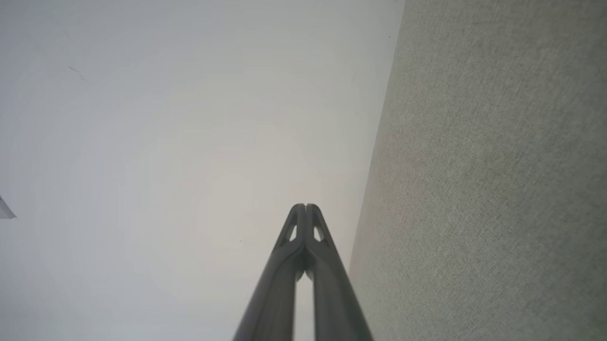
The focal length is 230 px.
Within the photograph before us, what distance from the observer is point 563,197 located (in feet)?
0.373

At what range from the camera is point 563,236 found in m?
0.113
